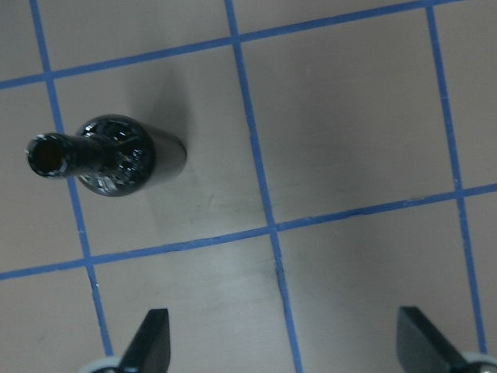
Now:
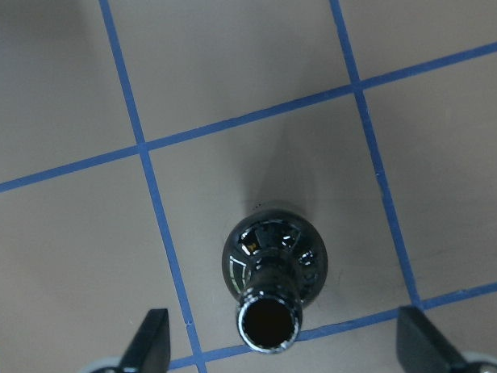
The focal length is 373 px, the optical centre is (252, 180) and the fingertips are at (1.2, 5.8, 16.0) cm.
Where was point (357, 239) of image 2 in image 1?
[226, 168]
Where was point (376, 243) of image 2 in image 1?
[242, 173]
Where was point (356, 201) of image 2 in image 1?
[228, 136]
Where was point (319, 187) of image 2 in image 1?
[198, 121]
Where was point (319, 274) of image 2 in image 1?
[145, 167]
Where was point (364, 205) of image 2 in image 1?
[234, 140]
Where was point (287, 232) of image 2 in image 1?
[125, 132]
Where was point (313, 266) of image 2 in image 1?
[140, 160]
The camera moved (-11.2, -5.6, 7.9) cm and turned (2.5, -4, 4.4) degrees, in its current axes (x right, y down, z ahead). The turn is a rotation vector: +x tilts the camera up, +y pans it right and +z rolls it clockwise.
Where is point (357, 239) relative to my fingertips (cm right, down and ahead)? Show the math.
In image 1: (226, 168)
Lens distortion: small
With the camera's turn undone = (226, 168) rotated by (-2.5, 4, -4.4) degrees = (252, 185)
Disparity in x = 252 - 357 = -105 px
Pixels from centre = 252 - 252 = 0 px
Depth = (focal length × move right - pixels from centre × move ahead) / disparity = (373 × (-11.2) - 0 × 7.9) / (-105) = (-4177.6 - 0) / (-105) = -4177.6 / (-105) = 39.8 cm
Right of the camera = (x - centre x) × depth / focal length = (357 - 252) × 39.8 / 373 = 11.2 cm
Down from the camera = (y - centre y) × depth / focal length = (239 - 180) × 39.8 / 373 = 6.3 cm
Offset = (right, down, depth) - fingertips = (11.2, 6.3, 39.8) - (1.2, 5.8, 16.0) = (10.0, 0.5, 23.8) cm
Between the fingers? no
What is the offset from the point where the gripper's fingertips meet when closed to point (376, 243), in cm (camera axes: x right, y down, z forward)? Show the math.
In image 1: (242, 173)
Lens distortion: small
With the camera's turn undone = (242, 173) rotated by (-2.5, 4, -4.4) degrees = (268, 189)
Disparity in x = 268 - 376 = -108 px
Pixels from centre = 268 - 252 = 16 px
Depth = (focal length × move right - pixels from centre × move ahead) / disparity = (373 × (-11.2) - 16 × 7.9) / (-108) = (-4177.6 - 126.4) / (-108) = -4304 / (-108) = 39.9 cm
Right of the camera = (x - centre x) × depth / focal length = (376 - 252) × 39.9 / 373 = 13.3 cm
Down from the camera = (y - centre y) × depth / focal length = (243 - 180) × 39.9 / 373 = 6.7 cm
Offset = (right, down, depth) - fingertips = (13.3, 6.7, 39.9) - (1.2, 5.8, 16.0) = (12.1, 0.9, 23.9) cm
Between the fingers? no
